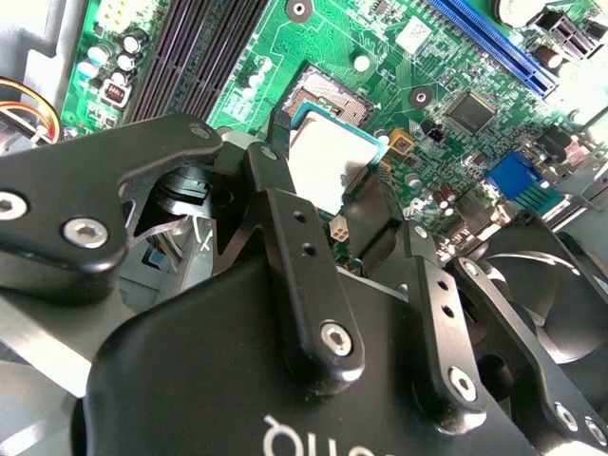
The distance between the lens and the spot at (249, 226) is 0.100m.
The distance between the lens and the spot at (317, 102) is 0.194m.
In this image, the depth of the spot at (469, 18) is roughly 0.164m.
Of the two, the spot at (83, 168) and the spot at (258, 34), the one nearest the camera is the spot at (83, 168).
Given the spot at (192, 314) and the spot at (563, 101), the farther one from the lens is the spot at (563, 101).
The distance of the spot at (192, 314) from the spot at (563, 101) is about 0.220m.
